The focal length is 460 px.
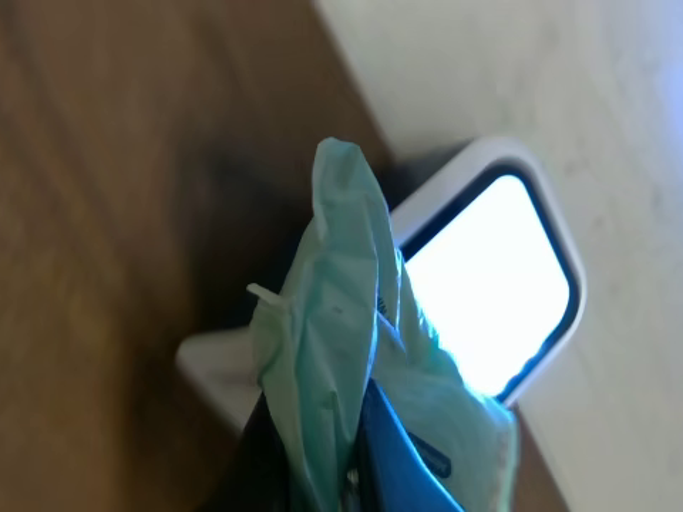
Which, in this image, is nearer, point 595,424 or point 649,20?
point 649,20

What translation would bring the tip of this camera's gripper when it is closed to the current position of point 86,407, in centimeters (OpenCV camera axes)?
(-7.3, 1.3, 4.4)

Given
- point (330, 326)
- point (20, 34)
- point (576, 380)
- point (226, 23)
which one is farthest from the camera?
point (576, 380)

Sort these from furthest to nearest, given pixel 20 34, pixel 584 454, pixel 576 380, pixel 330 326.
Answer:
pixel 584 454
pixel 576 380
pixel 20 34
pixel 330 326

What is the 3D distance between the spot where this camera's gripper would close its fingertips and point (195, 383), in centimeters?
7.8

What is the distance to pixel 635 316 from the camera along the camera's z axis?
21.6 centimetres

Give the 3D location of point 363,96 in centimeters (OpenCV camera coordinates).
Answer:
(1.1, -8.0, 23.2)

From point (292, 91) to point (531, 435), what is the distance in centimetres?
27.3

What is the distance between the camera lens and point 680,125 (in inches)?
6.35

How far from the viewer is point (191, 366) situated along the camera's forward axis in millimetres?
153

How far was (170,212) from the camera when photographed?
0.530 feet

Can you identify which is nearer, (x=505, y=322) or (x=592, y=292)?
(x=505, y=322)

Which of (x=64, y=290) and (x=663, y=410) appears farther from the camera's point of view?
(x=663, y=410)

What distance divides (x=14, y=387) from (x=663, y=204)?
22.8 cm

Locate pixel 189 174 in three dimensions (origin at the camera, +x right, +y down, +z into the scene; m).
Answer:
(-0.056, -0.030, 0.168)

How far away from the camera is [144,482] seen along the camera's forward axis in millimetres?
150

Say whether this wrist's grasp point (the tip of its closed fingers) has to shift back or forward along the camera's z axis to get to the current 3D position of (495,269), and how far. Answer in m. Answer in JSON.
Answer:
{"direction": "forward", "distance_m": 0.054}

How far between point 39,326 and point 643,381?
264 millimetres

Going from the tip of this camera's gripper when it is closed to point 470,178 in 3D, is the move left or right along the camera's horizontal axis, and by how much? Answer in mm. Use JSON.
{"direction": "right", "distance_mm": 46}

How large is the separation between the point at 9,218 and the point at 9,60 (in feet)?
0.16

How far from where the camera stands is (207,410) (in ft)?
0.55

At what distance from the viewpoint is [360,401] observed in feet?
0.26

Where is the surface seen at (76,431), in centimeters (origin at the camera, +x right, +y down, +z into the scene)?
(-8.2, 5.4, 13.7)

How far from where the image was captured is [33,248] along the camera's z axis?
132 millimetres

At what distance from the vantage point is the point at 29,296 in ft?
0.43

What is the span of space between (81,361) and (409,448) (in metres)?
0.12

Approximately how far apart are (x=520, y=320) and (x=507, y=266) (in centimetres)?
2.0
